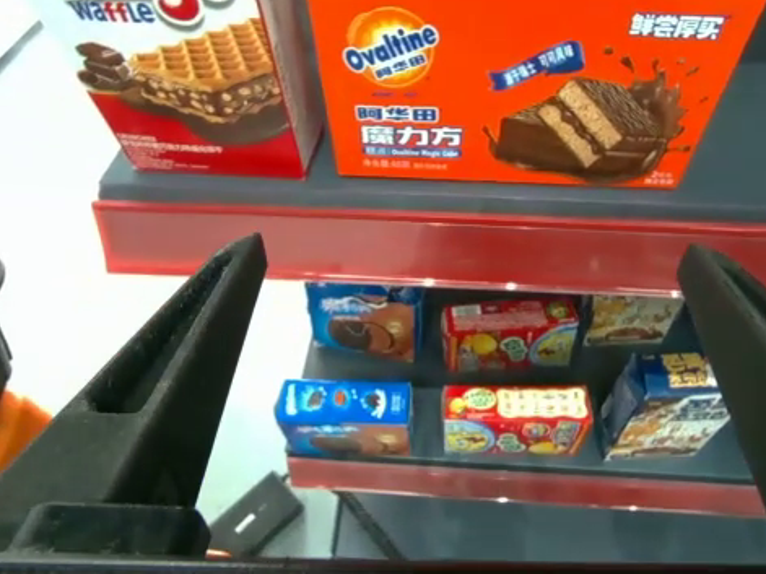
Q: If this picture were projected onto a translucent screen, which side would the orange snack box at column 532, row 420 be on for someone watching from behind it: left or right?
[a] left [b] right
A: a
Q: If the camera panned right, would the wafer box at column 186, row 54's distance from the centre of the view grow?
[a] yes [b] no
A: a
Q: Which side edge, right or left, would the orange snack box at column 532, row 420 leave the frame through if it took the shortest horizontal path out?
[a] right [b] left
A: a
